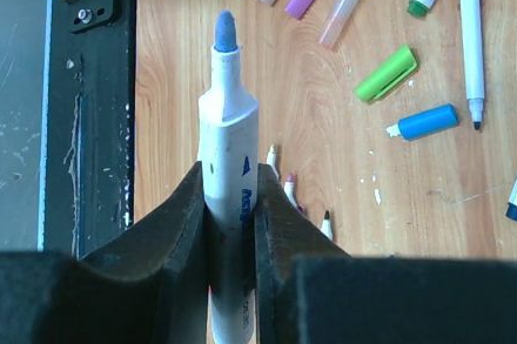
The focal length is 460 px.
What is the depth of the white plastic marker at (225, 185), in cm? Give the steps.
Actual size ≈ 1.2 cm
Edge pixels: (203, 185), (257, 186)
Size in pixels = sqrt((257 - 203)^2 + (186 - 185)^2) = 54 px
Distance from the camera = focal length * actual size / size in pixels = 460 * 1.2 / 54 = 10.2 cm
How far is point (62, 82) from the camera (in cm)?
46.0
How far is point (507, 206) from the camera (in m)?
0.236
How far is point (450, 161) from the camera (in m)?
0.254
